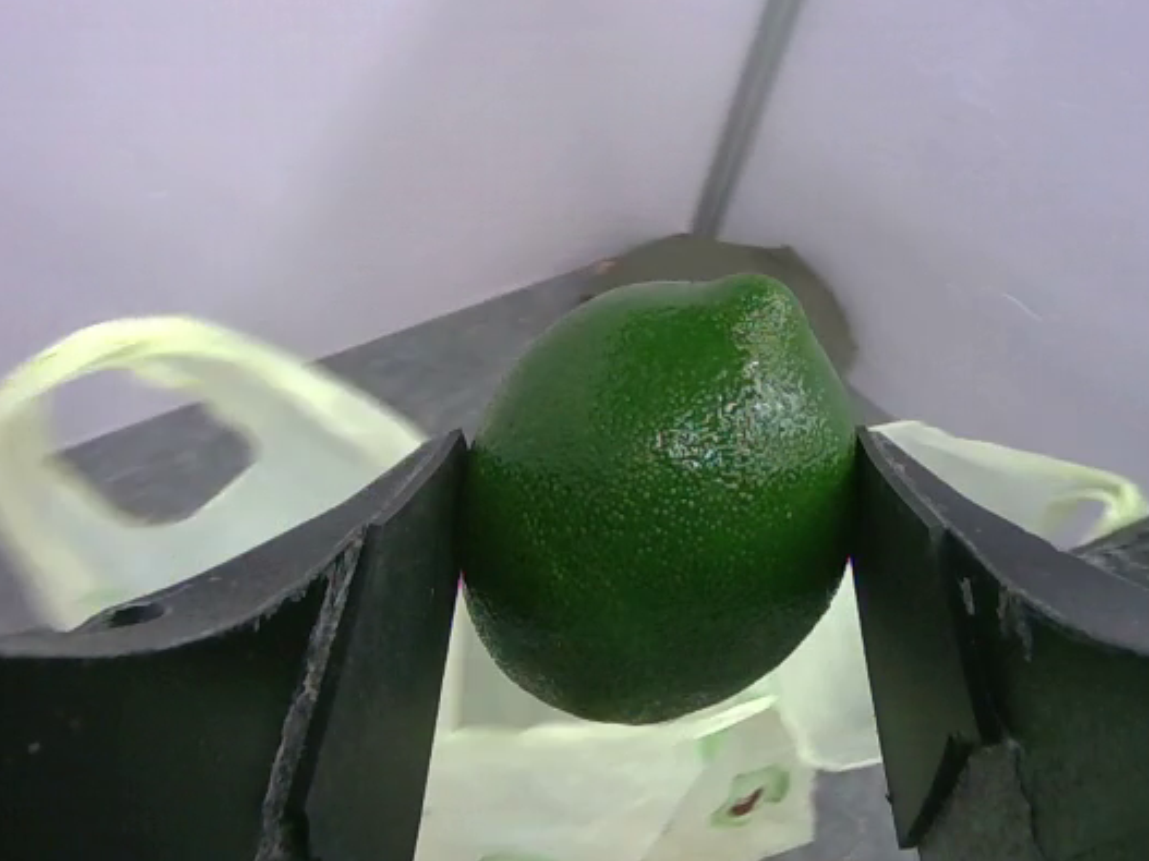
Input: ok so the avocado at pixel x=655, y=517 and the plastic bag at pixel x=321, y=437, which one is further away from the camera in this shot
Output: The plastic bag.
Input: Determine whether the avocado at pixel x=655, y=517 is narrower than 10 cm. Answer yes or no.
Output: Yes.
